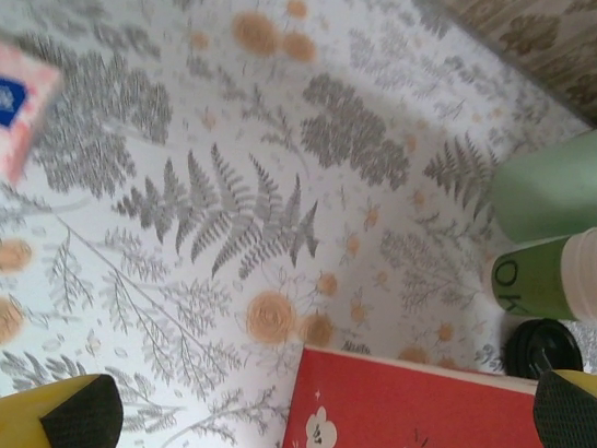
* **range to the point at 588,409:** 7.2 cm
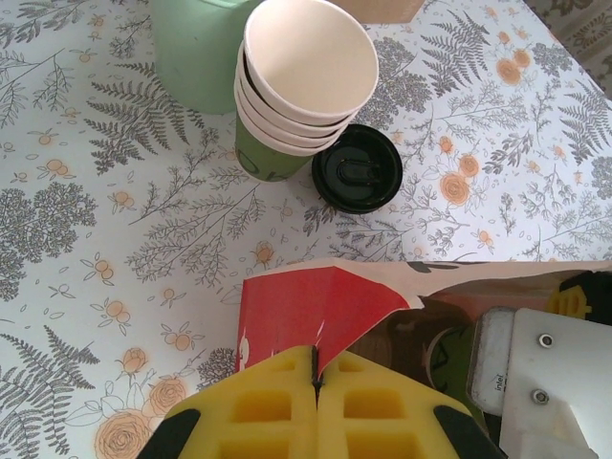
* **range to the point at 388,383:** 7.1 cm
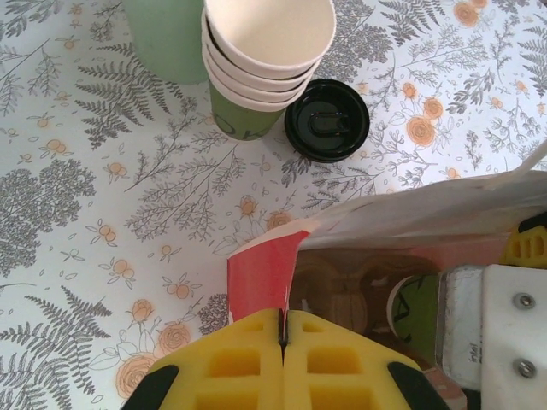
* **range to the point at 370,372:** 6.0 cm
